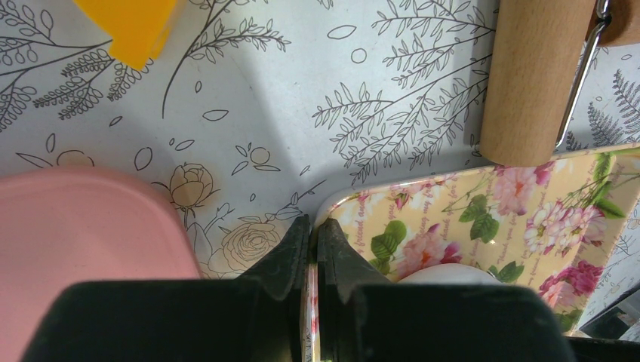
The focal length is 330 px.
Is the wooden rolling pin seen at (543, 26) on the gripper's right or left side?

Right.

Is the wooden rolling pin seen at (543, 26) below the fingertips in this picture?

No.

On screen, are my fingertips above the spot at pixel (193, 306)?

Yes.

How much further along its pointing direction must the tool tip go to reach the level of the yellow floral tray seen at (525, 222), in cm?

2.7cm.

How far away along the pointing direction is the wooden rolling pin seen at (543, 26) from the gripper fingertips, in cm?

3.8cm.

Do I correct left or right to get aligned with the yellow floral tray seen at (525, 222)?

Right.

